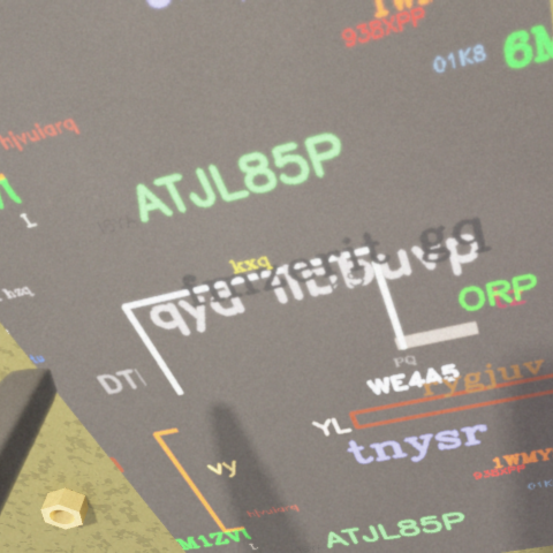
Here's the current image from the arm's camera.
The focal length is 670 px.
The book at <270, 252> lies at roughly 129 mm from the camera.
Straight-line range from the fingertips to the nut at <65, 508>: 183 mm.
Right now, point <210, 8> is 64 mm from the gripper tips.
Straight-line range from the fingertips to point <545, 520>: 111 mm.
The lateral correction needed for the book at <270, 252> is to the left.
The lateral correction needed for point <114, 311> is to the left.
